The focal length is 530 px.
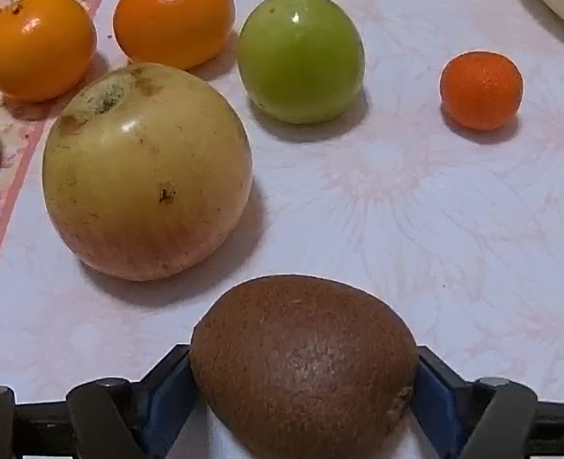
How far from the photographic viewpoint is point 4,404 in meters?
0.08

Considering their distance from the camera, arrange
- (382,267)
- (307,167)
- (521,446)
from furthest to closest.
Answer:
1. (307,167)
2. (382,267)
3. (521,446)

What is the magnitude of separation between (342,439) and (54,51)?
20.7 centimetres

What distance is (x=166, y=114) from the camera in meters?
0.15

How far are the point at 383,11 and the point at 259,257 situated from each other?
169 millimetres

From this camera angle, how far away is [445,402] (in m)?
0.11

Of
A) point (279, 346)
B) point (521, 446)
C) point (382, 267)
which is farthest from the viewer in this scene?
point (382, 267)

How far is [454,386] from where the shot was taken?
10.9cm

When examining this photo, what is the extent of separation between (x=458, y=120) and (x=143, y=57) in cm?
14.5

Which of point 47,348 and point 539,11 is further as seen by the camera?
point 539,11

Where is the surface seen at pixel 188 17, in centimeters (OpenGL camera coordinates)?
(-4.3, 9.6, -23.0)

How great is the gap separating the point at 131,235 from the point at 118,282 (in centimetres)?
4.0

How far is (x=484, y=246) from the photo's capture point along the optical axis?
0.623 ft

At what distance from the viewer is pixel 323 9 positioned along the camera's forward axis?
0.20m

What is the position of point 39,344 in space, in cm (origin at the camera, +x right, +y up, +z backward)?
(-8.6, -4.0, -17.5)

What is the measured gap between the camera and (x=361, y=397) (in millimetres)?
121

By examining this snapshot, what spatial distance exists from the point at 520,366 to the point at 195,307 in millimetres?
110

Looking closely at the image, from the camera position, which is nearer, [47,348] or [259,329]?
[259,329]

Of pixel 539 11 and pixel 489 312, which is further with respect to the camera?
pixel 539 11

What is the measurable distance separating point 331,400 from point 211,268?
3.25 inches

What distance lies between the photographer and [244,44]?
8.20 inches

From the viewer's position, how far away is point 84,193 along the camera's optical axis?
151 mm

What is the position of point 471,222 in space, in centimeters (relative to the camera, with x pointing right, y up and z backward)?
(7.1, 0.3, -19.6)
